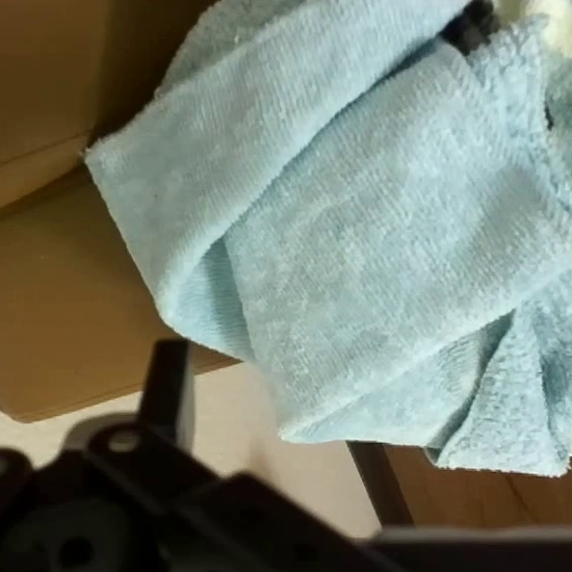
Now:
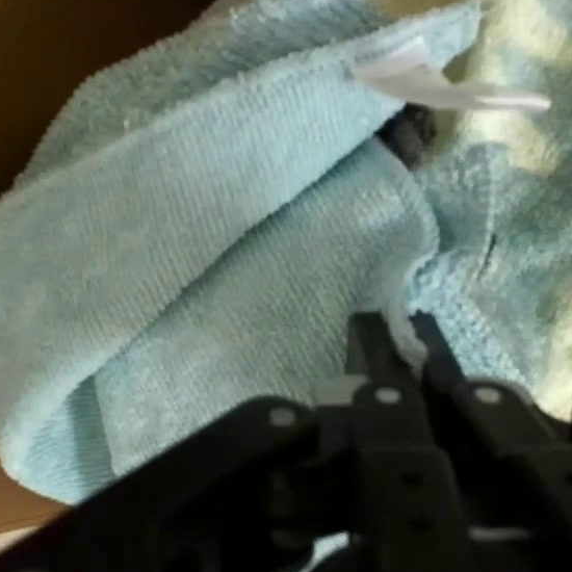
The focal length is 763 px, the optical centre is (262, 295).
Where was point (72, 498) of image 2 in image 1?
[214, 343]
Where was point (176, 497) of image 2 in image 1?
on the gripper
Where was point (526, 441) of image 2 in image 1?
on the gripper
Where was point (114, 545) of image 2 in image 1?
on the gripper
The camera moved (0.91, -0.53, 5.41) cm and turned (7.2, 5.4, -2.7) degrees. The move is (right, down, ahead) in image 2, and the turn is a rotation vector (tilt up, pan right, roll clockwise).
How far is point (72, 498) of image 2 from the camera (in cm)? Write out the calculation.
Match in image 1: (214, 343)
Lens distortion: small
With the camera's turn undone = (214, 343) rotated by (-7.2, -5.4, 2.7) degrees = (135, 438)
Shift in x = 135 − 72 = 63 px
Pixels from centre = 135 − 262 = -127 px
Depth = (focal length × move right − pixels from centre × move ahead) / shift = (763 × 0.91 − (-127) × 5.41) / 63 = (694.33 − (-687.07)) / 63 = 1381.4 / 63 = 21.9 cm
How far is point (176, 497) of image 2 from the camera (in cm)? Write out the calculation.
Match in image 1: it moves with the camera, so can't triangulate
Estimated depth ≈ 10.1 cm
